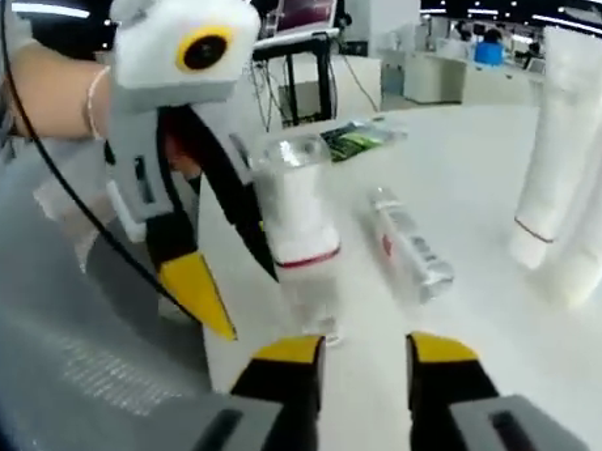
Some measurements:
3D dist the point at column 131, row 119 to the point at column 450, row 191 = 30 cm
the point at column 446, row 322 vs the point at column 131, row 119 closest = the point at column 131, row 119
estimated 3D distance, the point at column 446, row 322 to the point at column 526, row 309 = 7 cm
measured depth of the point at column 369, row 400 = 13 cm
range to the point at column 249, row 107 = 169 cm
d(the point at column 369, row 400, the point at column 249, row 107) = 183 cm
